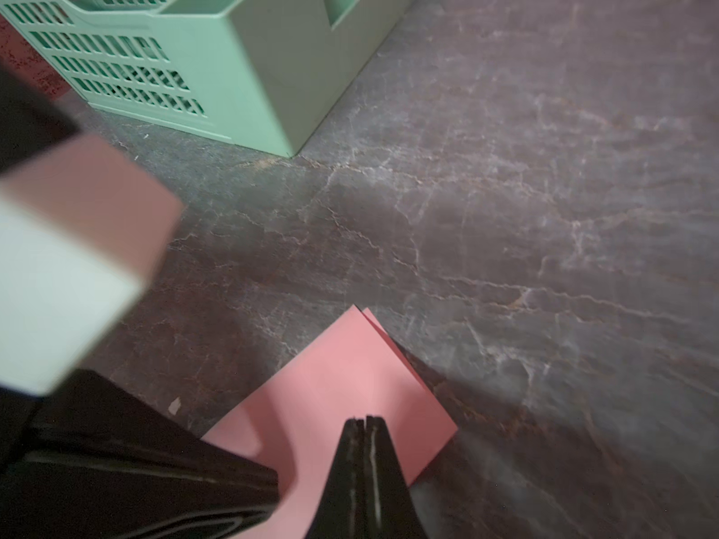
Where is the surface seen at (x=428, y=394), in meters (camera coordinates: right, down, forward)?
(0.029, 0.049, 0.129)

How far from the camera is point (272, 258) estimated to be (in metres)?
0.186

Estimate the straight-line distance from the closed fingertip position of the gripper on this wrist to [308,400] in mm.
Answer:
51

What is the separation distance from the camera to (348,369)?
142 millimetres

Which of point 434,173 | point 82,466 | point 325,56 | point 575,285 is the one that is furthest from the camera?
point 325,56

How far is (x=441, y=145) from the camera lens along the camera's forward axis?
0.647ft

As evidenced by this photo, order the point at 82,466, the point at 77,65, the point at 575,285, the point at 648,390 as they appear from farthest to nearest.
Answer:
the point at 77,65 → the point at 575,285 → the point at 648,390 → the point at 82,466

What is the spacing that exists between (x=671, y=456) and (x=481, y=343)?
0.068 m

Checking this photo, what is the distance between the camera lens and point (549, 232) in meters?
0.152

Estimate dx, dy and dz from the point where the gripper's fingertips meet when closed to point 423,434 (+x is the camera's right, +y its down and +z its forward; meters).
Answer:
(0.024, 0.013, 0.026)

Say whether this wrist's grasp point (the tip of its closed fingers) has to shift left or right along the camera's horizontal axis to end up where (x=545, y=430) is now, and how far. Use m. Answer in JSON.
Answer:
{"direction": "right", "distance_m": 0.069}

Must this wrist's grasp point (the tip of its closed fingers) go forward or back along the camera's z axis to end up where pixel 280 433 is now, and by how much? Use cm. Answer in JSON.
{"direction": "forward", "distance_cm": 4.0}

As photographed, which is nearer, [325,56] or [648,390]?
[648,390]

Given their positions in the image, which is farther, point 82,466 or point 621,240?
point 621,240

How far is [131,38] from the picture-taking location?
210 mm

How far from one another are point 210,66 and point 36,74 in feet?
1.587

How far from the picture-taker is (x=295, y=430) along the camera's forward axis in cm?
13.5

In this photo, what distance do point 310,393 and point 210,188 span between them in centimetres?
17.1

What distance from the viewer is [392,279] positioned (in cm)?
16.0

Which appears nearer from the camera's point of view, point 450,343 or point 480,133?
point 450,343

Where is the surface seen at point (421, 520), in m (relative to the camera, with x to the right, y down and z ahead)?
(0.023, 0.085, 0.112)

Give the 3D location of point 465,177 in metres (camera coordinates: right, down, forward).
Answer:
(0.064, -0.052, 0.180)

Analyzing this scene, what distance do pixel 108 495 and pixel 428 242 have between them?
0.150 meters

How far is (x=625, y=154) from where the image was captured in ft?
0.533

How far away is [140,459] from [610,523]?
150 mm

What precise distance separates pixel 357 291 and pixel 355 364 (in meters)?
0.036

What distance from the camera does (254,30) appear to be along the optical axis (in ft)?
0.551
